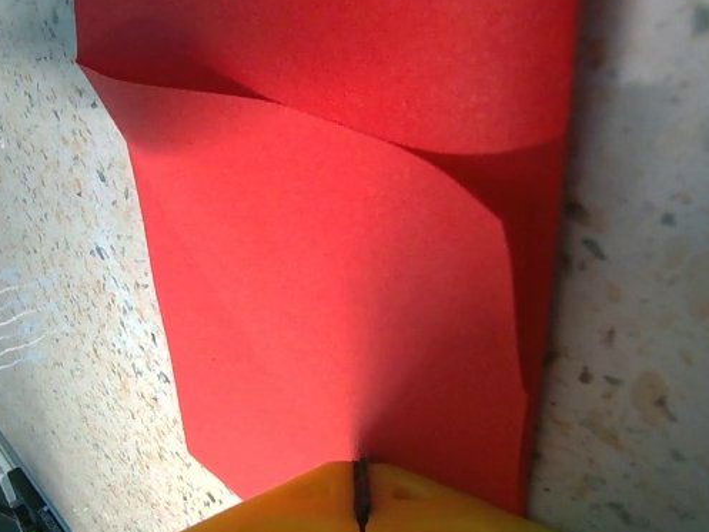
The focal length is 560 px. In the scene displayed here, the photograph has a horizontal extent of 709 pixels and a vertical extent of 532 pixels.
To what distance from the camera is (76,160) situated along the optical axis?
0.469ft

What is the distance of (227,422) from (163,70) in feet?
0.248

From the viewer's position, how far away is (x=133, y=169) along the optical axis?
0.380ft

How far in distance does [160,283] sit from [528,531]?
3.72 inches

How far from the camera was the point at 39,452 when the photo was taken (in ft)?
1.229

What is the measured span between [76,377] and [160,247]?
12.9cm

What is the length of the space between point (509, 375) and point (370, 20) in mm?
43

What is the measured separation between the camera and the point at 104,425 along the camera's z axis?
0.214 meters

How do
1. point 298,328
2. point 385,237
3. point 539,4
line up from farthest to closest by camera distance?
point 298,328, point 385,237, point 539,4

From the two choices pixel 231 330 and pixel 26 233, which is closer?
pixel 231 330

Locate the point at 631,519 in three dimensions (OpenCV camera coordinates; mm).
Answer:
(30, 28, 60)

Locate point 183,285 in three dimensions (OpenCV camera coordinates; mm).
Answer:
(-37, 4, 121)

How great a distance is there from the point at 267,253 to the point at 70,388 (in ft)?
0.613

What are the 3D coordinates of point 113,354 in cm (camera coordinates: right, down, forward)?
(-7.6, 2.8, 17.5)

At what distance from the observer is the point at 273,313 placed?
0.097 metres

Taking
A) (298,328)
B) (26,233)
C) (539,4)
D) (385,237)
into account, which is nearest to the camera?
(539,4)

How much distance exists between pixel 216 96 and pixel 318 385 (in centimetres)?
4.9

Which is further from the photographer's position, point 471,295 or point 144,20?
point 144,20

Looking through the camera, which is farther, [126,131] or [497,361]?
[126,131]

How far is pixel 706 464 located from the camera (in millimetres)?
52

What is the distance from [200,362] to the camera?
0.127 meters

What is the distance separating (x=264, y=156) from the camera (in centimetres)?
8.3

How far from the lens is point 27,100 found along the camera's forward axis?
0.155 meters
